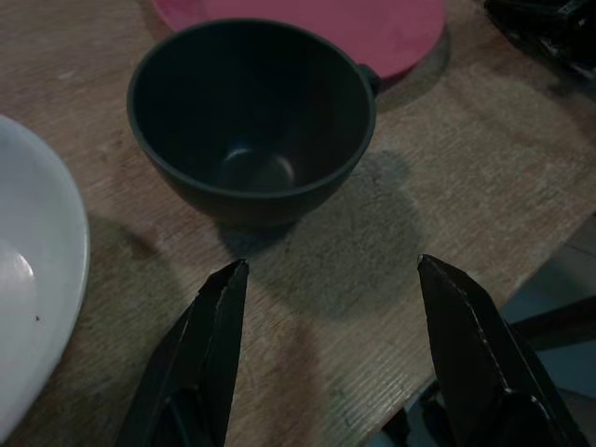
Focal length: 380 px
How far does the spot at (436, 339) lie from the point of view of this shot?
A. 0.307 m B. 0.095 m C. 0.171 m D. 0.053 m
B
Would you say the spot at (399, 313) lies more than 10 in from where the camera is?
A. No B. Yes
A
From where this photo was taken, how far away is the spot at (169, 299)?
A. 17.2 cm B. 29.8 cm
A
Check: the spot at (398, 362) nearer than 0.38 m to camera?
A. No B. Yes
B
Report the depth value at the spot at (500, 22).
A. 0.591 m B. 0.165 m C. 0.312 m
C
